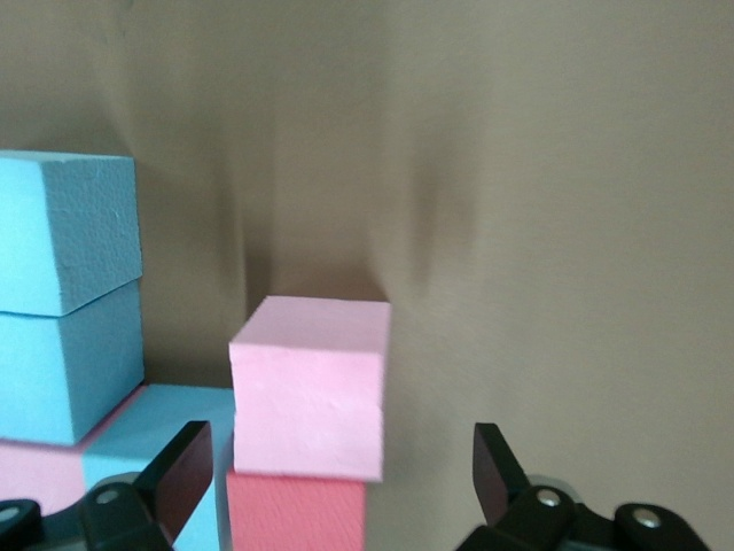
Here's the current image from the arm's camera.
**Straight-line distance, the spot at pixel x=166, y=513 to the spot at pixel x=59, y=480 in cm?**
Approx. 11.0 cm

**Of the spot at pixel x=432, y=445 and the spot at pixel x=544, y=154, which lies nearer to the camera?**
The spot at pixel x=544, y=154

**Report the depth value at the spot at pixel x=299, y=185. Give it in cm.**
Approx. 21.2 cm

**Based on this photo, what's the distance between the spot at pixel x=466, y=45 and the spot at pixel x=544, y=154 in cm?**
Approx. 6.0 cm

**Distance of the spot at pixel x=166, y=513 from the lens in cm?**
Approx. 11.7 cm

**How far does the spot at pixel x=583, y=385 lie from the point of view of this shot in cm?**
Approx. 23.4 cm

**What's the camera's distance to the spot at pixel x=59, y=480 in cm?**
Approx. 18.9 cm

